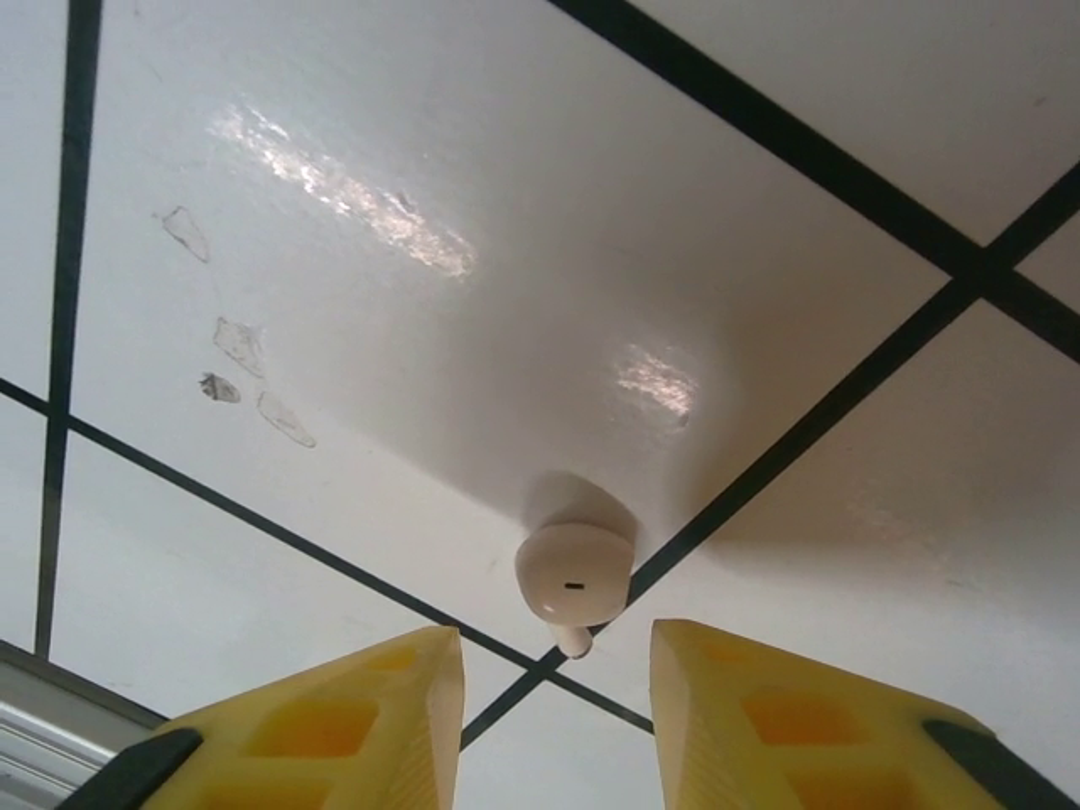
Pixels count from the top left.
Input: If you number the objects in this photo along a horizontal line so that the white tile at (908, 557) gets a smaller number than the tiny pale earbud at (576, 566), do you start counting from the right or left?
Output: right
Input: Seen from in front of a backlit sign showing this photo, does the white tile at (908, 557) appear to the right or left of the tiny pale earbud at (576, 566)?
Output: right
